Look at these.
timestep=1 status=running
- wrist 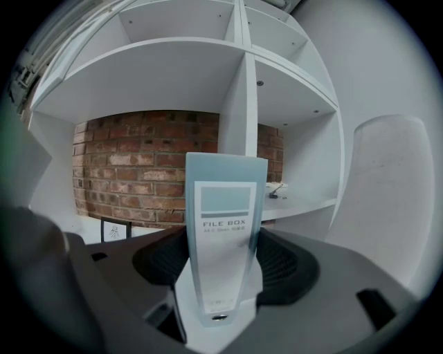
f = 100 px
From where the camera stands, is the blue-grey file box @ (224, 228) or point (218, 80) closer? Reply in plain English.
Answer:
The blue-grey file box @ (224, 228) is closest.
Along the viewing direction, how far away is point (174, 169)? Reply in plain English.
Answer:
The depth is 0.386 metres.
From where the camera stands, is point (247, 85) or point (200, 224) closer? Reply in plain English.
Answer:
I'd say point (200, 224).
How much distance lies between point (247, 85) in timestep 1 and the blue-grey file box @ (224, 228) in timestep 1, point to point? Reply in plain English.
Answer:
0.167 metres
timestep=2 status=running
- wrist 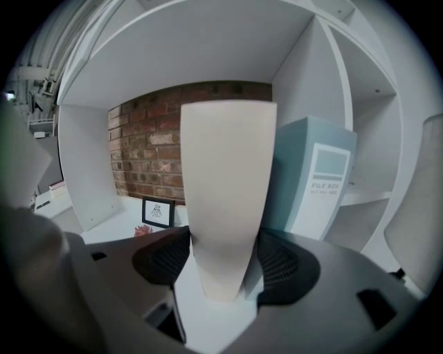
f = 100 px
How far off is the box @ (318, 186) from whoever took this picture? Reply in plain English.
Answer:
Looks like 0.065 metres.
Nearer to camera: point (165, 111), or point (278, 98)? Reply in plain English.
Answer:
It's point (278, 98).
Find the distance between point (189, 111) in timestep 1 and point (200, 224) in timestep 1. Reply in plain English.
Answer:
Roughly 0.444 metres in a straight line.
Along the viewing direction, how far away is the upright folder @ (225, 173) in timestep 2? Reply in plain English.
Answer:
0.063 metres, roughly.
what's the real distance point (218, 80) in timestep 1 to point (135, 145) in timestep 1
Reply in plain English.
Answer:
Roughly 0.392 metres in a straight line.
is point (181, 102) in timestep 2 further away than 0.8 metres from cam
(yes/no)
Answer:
No.
